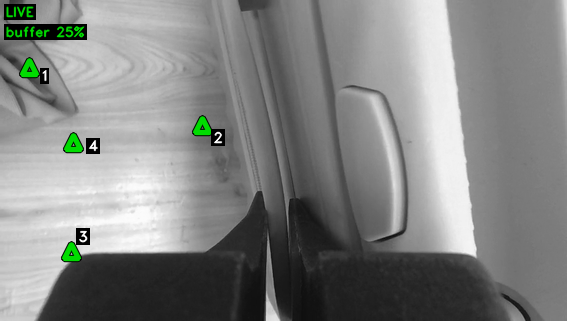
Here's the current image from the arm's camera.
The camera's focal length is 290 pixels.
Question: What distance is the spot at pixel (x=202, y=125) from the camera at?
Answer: Approx. 0.280m.

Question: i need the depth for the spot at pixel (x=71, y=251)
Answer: Approx. 0.250m.

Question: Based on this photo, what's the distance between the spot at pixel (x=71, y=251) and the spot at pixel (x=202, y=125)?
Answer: Approx. 0.159m.

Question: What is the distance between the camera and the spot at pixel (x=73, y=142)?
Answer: Approx. 0.244m.

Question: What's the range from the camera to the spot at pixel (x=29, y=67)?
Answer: Approx. 0.222m.

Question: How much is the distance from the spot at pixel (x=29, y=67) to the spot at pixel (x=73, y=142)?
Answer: Approx. 0.063m.

